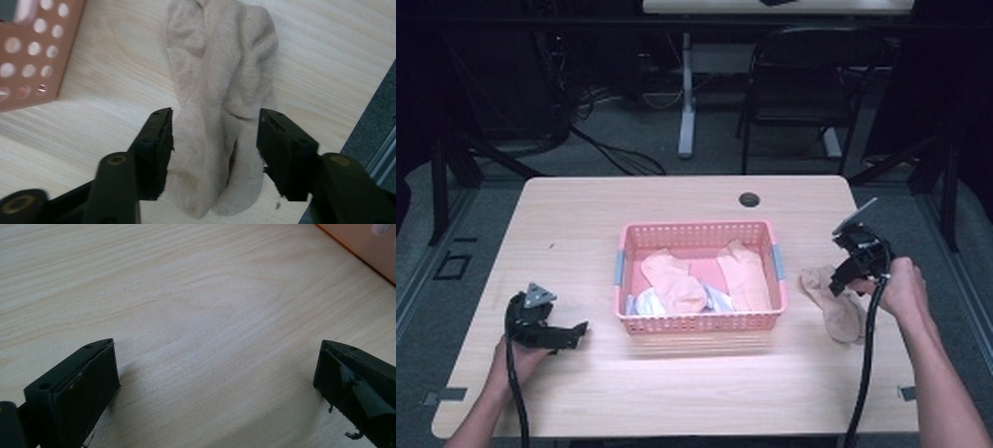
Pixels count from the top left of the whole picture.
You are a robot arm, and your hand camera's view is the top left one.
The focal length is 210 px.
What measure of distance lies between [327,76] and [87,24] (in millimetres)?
197

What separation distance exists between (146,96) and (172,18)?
6.6cm

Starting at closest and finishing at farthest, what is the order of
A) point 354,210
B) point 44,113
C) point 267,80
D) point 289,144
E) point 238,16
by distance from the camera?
1. point 354,210
2. point 289,144
3. point 238,16
4. point 267,80
5. point 44,113

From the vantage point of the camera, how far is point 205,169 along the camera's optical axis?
0.167m

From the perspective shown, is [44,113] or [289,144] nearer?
[289,144]

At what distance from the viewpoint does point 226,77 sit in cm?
14.6

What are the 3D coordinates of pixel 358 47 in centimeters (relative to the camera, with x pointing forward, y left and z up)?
(15.8, -12.4, 4.9)

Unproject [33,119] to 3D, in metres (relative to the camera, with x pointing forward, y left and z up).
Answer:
(0.181, 0.146, -0.006)

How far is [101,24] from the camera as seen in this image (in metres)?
0.165

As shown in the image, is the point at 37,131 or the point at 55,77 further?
the point at 37,131

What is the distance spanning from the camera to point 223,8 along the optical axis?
0.477ft

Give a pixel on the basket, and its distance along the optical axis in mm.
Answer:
(30, 50), 127 mm

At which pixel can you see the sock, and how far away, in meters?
(219, 69), 0.145 meters

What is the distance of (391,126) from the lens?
79.6 centimetres

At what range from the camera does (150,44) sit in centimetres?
16.6

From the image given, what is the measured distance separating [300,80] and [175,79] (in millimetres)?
101

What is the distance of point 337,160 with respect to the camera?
0.067 m

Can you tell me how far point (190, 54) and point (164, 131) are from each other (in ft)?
0.324

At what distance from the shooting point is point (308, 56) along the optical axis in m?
0.161
